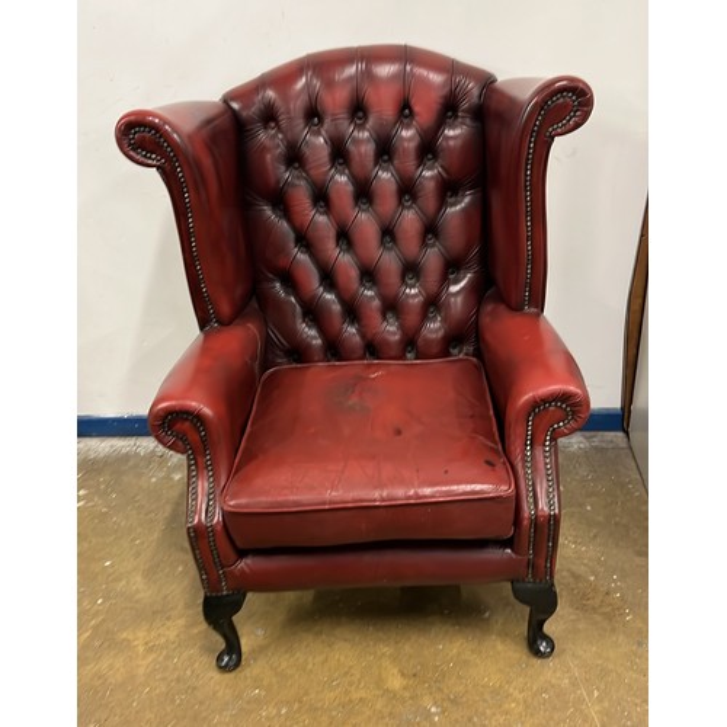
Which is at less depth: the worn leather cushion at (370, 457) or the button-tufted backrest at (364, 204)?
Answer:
worn leather cushion
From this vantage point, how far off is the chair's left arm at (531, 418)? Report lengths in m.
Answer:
1.82
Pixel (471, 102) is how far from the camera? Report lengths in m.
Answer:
2.12
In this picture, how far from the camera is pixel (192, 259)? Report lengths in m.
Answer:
2.03
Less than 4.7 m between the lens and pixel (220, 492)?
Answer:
yes
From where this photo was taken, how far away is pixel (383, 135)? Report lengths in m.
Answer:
2.14
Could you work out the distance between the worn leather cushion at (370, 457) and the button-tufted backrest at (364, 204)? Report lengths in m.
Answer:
0.59
